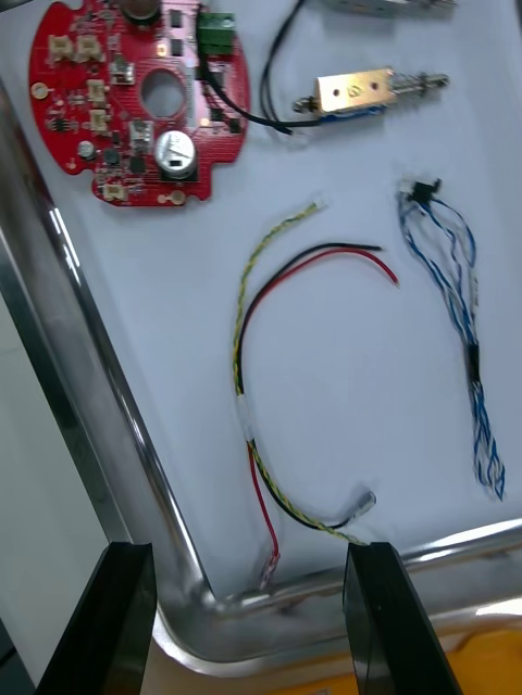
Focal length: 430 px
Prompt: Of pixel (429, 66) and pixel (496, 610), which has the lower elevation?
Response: pixel (429, 66)

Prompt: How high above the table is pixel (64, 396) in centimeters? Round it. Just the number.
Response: 3

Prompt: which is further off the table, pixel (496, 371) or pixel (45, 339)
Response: pixel (45, 339)

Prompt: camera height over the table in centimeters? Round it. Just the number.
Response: 20

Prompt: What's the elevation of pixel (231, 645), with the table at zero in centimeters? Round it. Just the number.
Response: 2

